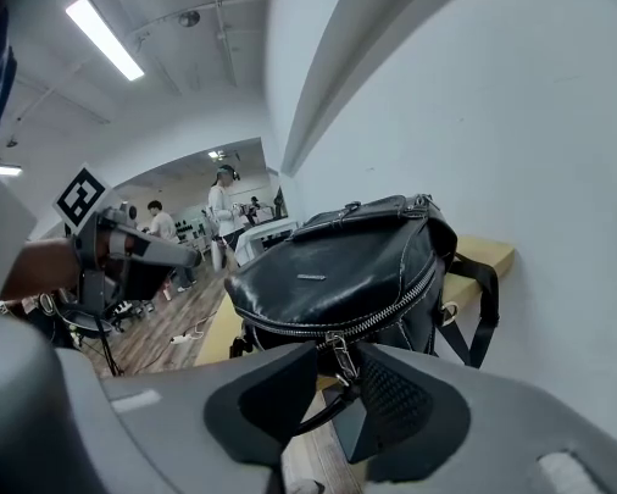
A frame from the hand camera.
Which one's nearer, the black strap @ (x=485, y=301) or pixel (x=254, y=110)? The black strap @ (x=485, y=301).
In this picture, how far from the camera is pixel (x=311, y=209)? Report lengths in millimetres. About 1943 millimetres.
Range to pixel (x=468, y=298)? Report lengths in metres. About 0.208 metres.
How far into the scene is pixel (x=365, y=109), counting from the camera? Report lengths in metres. About 0.589 metres.
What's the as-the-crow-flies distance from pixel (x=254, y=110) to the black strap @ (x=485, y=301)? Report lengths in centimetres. About 330.2 centimetres.
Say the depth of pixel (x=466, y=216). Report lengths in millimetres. About 344 millimetres.
